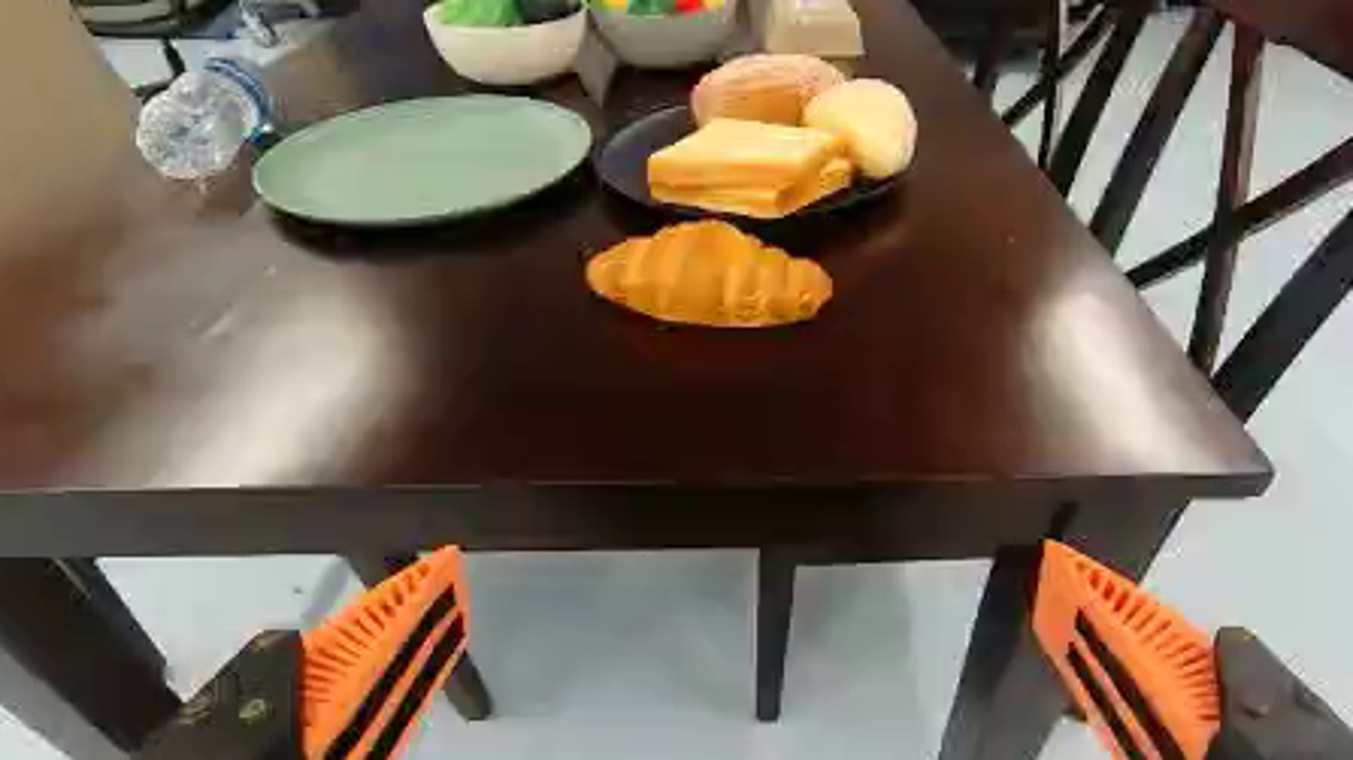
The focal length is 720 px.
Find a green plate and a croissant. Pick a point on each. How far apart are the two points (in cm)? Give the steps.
Green plate: pixel (425, 161), depth ≈ 57.7 cm
Croissant: pixel (712, 277), depth ≈ 39.8 cm
Offset across the image ≈ 27.0 cm
Depth offset = 57.7 - 39.8 = 17.9 cm
Straight-line distance = sqrt(offset across the image^2 + depth offset^2) = sqrt(27.0^2 + 17.9^2) = 32.4 cm
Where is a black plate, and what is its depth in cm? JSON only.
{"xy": [625, 155], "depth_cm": 58.0}
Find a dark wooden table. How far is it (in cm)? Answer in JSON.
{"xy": [964, 352], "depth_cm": 39.3}
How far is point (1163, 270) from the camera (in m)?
0.782
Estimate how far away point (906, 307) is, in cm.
42.9
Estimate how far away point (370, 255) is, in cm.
48.3
